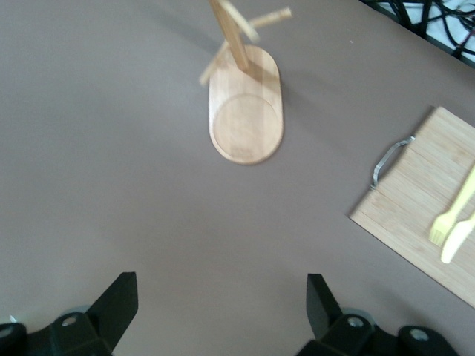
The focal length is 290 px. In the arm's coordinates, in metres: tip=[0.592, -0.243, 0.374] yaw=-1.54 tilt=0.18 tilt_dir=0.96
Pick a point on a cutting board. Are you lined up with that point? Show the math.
Cutting board: pixel (418, 189)
Spot straight below the gripper: (263, 217)
Offset right in the picture ≈ 0.264 m
Offset up in the picture ≈ 0.048 m
Picture right, in the arm's axes = (cos(yaw), sin(yaw)) = (cos(-1.54), sin(-1.54)) = (0.031, -1.000)
Picture up, in the arm's axes = (-sin(yaw), cos(yaw)) = (1.000, 0.031)
Move = offset right × picture right + offset up × picture up = 0.264 × (0.031, -1.000) + 0.048 × (1.000, 0.031) = (0.056, -0.263) m
Goal = tip + move = (0.592, -0.243) + (0.056, -0.263) = (0.648, -0.506) m
Length of the move = √(0.056² + (-0.263)²) = 0.269 m
Lined up (within 0.02 m)? 0.269 ≥ 0.02, so no
